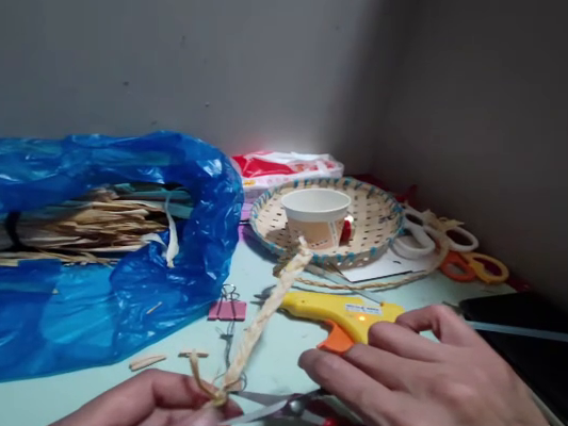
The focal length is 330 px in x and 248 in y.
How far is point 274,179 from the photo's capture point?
47.7cm

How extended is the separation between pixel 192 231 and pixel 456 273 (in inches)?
10.58

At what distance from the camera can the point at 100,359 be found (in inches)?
8.99

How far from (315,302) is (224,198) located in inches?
5.70

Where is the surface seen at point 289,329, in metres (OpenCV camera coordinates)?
(0.005, 0.134, 0.280)

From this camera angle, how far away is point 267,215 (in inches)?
17.11

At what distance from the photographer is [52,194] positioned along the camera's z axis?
0.32 meters

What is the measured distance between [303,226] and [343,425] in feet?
0.77

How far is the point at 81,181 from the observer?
0.33 meters

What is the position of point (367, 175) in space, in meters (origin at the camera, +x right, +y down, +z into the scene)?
(0.140, -0.083, 0.589)

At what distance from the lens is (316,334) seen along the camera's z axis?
10.80 inches

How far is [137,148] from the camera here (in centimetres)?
34.1

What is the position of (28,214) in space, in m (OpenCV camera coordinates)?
(-0.282, 0.001, 0.343)

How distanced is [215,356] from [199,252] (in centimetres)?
11.5

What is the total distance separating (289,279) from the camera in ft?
0.63

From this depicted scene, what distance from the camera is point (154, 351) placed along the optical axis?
24.6cm
